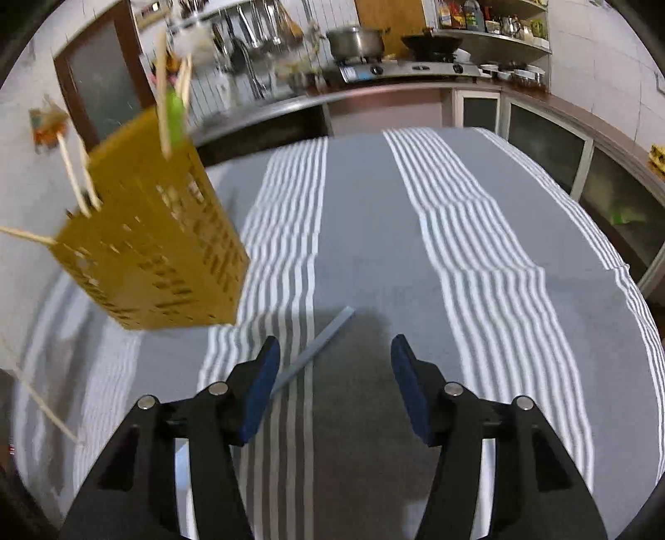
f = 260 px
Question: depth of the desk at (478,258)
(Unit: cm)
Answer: around 17.5 centimeters

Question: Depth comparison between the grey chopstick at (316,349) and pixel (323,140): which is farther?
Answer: pixel (323,140)

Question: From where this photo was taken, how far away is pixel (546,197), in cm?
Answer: around 20.1 centimeters

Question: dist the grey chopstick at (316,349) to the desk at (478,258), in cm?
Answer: around 13.8 centimeters

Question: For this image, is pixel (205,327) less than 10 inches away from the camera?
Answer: yep

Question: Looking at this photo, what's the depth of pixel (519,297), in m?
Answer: around 0.145 meters

